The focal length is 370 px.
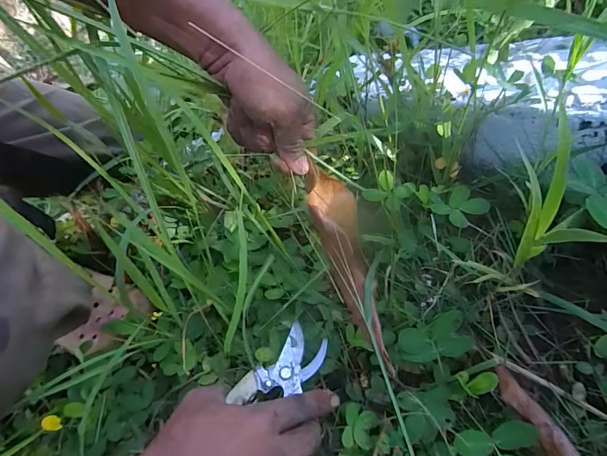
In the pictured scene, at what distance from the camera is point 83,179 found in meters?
0.50

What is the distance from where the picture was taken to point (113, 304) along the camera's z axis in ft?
1.59

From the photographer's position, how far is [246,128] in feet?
1.03

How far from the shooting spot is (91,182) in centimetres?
51.0

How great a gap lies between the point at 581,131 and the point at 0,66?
0.58 metres

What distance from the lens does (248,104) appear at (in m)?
0.28

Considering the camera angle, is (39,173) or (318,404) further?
(39,173)

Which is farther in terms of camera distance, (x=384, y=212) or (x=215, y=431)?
(x=384, y=212)

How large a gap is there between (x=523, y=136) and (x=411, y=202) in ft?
0.38

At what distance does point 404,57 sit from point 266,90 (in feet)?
0.66

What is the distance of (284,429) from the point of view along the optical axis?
264 millimetres

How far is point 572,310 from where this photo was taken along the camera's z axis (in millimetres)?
270

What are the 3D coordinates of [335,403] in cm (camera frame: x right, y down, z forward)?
(2.7, 14.5, 30.6)

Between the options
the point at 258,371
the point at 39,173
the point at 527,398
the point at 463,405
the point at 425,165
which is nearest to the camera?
the point at 527,398

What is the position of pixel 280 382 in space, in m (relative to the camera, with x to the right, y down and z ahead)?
(-0.020, 0.131, 0.314)

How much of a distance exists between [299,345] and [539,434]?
18.2cm

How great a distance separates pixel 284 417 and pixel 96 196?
413 mm

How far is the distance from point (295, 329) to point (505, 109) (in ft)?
0.92

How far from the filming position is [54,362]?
498 mm

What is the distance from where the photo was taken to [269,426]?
251mm

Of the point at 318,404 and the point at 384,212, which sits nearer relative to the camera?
the point at 318,404

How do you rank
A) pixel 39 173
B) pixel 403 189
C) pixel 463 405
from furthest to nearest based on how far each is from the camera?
pixel 39 173
pixel 403 189
pixel 463 405

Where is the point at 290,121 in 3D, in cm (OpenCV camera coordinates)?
(-1.0, -8.1, 28.1)
